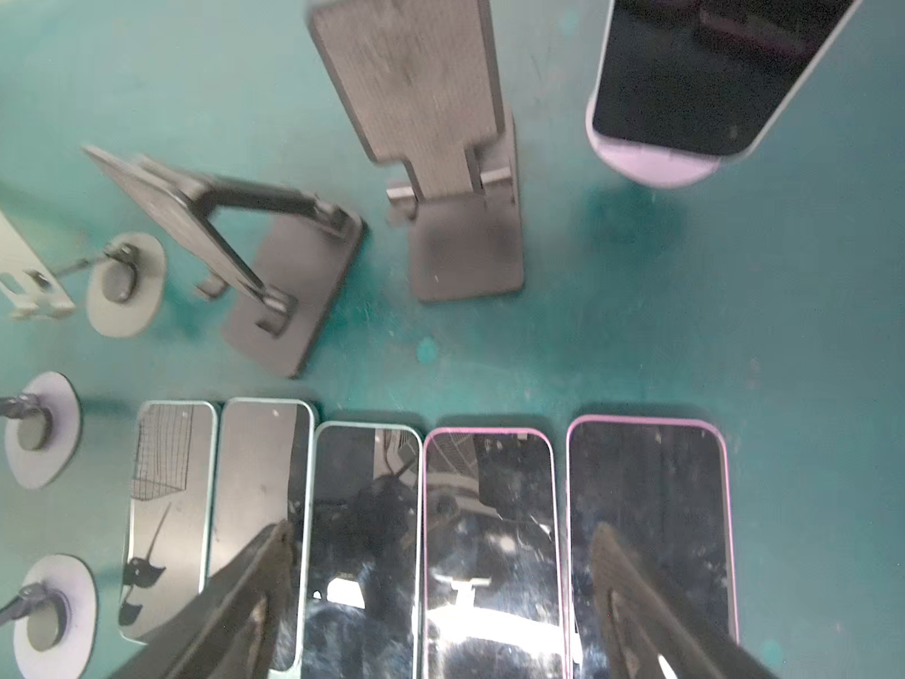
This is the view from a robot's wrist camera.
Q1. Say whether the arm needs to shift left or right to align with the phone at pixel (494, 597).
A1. right

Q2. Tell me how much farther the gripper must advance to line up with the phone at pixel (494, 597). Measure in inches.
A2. roughly 2.2 in

